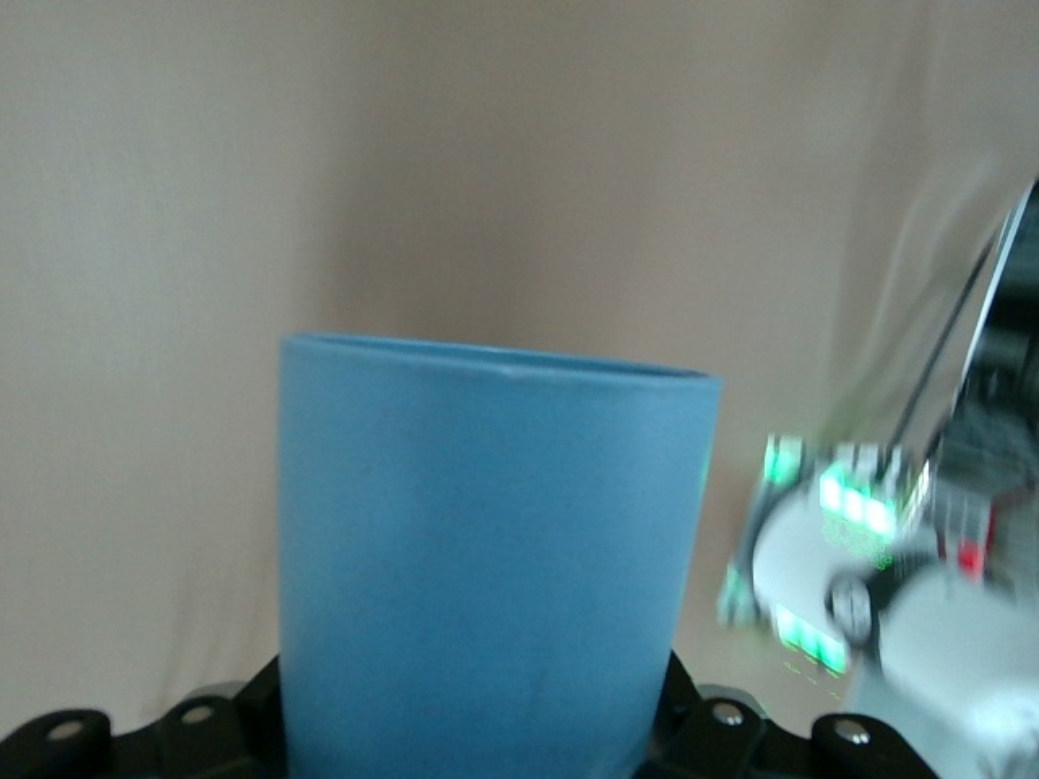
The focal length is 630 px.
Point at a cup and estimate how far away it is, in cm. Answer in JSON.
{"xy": [495, 552], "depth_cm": 9.2}
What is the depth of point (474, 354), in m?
0.149
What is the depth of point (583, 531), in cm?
9.4
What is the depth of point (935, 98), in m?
0.585
